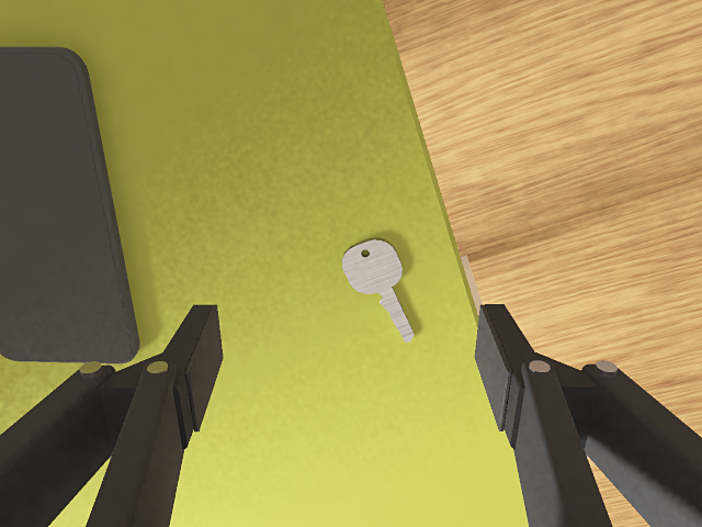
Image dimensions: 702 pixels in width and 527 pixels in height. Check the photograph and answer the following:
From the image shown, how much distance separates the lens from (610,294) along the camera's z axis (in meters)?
1.244

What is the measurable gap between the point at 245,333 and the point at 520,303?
3.456 feet

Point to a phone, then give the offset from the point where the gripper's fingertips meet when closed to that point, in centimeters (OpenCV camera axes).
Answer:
[57,219], offset (-13.2, -3.9, 9.7)

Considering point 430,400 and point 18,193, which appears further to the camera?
point 430,400

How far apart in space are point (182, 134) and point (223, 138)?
0.69 inches

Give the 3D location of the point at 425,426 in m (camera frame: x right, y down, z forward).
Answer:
(0.040, 0.089, 0.318)

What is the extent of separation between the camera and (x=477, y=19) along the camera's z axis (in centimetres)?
101.9

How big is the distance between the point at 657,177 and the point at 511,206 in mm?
278

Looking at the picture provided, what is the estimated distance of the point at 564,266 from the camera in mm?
1219

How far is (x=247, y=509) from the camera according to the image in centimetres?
35.2

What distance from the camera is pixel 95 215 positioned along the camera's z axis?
0.263m

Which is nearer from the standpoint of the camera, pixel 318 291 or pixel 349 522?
pixel 318 291

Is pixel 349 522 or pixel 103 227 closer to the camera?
pixel 103 227

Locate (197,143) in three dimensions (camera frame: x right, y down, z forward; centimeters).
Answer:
(-6.7, -5.2, 25.5)

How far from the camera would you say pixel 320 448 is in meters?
0.328

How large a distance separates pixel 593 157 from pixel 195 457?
1.007m

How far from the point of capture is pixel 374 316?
28.9 cm

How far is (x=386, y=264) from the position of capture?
27.3 cm

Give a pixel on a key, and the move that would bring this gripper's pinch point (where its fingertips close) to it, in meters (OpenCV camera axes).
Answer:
(377, 277), offset (0.013, -0.013, 0.109)
